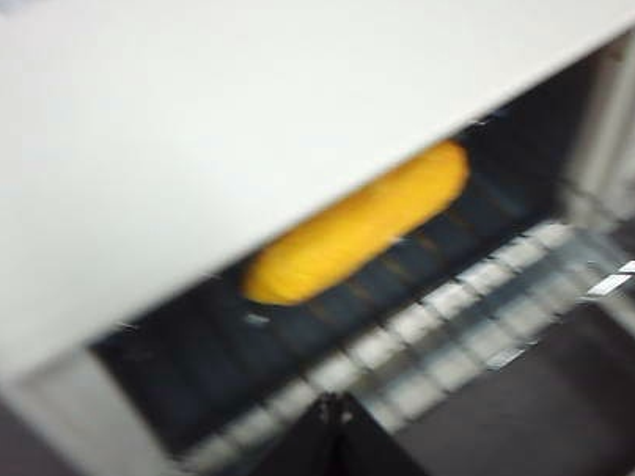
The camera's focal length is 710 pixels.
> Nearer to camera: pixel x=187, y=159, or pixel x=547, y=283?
pixel x=187, y=159
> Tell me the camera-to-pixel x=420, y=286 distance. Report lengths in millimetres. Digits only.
391
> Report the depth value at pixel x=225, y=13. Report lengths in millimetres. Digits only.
311
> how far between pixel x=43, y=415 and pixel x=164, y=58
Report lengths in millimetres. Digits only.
147
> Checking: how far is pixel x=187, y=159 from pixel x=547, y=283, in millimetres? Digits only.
278
